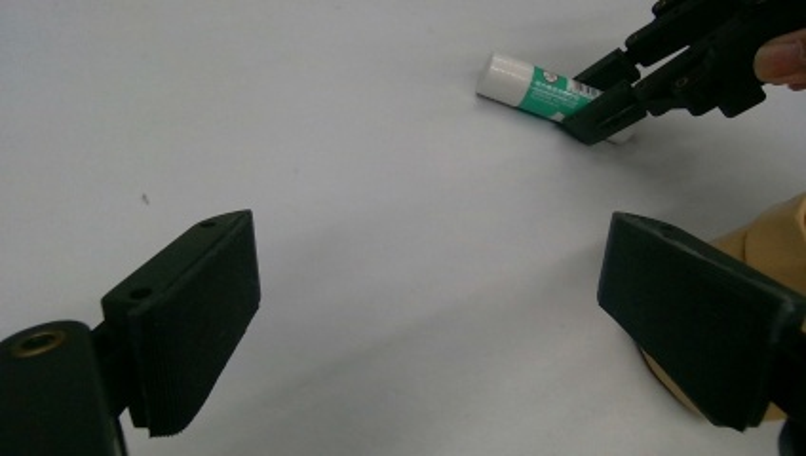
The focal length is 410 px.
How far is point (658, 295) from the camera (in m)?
0.085
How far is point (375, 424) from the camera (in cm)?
14.7
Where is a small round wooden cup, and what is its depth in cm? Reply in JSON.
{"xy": [770, 236], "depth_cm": 14.0}
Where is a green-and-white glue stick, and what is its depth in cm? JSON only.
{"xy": [533, 84], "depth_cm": 23.6}
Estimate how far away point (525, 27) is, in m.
0.308
